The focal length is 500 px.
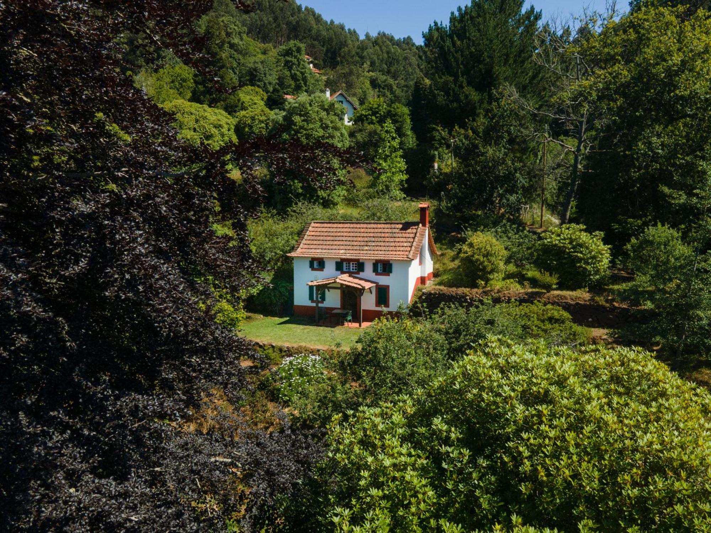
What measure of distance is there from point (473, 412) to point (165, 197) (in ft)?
15.2

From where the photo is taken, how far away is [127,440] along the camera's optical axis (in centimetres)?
513

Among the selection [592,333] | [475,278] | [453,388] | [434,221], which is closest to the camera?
[453,388]

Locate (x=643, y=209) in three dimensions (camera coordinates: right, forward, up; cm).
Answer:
(1377, 2366, 274)

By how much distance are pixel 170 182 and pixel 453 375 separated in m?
4.63

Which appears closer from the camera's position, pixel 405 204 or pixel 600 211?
pixel 600 211

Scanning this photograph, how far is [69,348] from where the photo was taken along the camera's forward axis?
489 centimetres

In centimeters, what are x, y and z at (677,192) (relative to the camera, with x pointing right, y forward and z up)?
(1290, 1984, 298)

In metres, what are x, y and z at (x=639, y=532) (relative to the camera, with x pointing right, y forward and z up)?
(2.75, 4.80, -2.57)

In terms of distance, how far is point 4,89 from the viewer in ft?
16.5

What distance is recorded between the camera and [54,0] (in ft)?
15.8

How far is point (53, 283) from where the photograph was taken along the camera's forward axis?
16.4ft

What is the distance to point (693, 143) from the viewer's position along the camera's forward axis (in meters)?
22.2

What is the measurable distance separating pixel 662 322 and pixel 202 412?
13.7 metres

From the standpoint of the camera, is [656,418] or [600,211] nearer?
[656,418]

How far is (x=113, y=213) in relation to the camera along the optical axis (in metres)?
5.23

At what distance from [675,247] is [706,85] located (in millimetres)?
11057

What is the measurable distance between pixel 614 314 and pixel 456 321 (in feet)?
30.6

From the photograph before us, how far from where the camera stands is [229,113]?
157ft

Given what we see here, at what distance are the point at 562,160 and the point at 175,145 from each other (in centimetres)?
3052

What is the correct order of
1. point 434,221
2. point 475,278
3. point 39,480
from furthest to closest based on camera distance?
1. point 434,221
2. point 475,278
3. point 39,480

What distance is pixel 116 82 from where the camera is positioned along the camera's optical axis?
19.4ft

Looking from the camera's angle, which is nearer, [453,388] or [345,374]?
[453,388]
